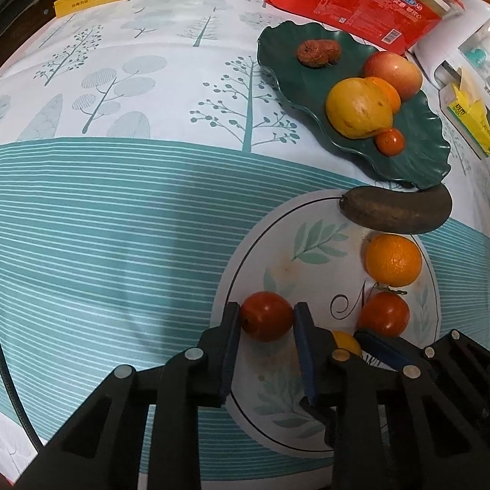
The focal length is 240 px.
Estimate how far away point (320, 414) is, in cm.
9.2
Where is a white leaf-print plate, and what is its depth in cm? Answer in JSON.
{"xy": [264, 251], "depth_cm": 14.1}
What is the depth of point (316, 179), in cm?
16.2
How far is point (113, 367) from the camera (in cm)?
10.4
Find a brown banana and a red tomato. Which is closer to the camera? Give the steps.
Brown banana: pixel (398, 210), depth ~ 14.2 cm
Red tomato: pixel (266, 317), depth ~ 11.0 cm
Compare the depths: 11.0 < 14.2
Closer to the camera: red tomato
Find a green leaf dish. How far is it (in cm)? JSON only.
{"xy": [414, 158], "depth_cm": 19.2}
